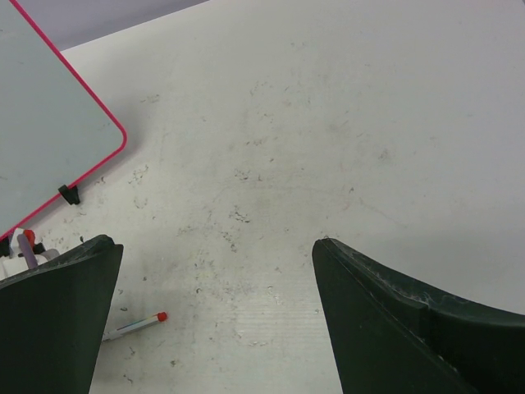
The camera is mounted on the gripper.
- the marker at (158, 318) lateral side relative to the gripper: Left.
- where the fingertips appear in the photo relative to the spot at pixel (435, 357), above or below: Above.
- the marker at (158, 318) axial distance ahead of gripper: 0.077 m.
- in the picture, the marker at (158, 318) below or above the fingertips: Below.
